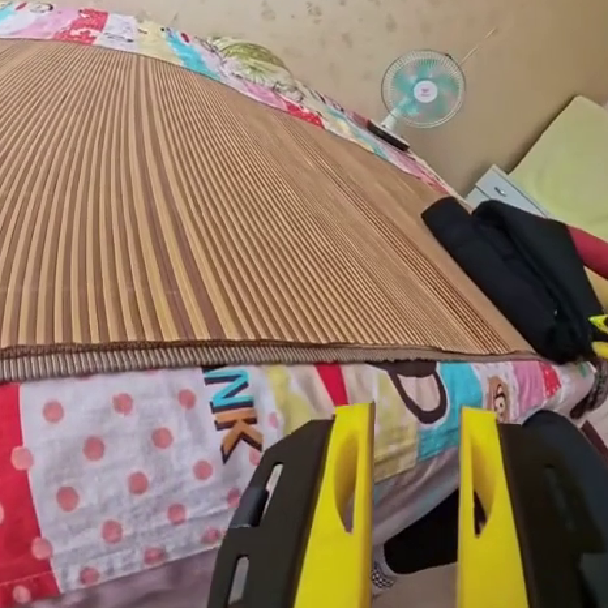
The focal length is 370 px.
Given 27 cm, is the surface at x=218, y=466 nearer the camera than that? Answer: yes
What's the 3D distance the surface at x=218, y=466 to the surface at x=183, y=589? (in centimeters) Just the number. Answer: 6.8
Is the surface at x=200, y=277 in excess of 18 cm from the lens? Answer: yes
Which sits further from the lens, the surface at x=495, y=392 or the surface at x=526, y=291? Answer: surface at x=526, y=291
